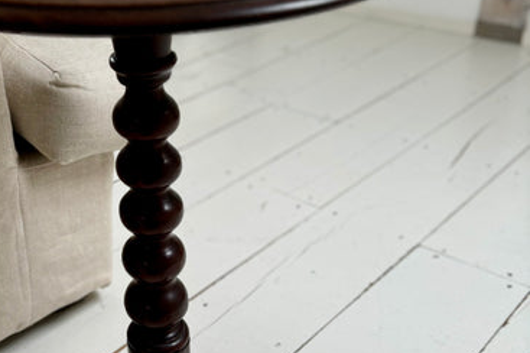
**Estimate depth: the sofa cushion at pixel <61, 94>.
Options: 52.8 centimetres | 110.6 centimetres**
110.6 centimetres

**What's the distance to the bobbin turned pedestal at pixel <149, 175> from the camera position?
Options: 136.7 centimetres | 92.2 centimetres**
92.2 centimetres

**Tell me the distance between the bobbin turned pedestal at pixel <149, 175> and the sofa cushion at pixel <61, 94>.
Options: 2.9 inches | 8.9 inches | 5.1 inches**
8.9 inches

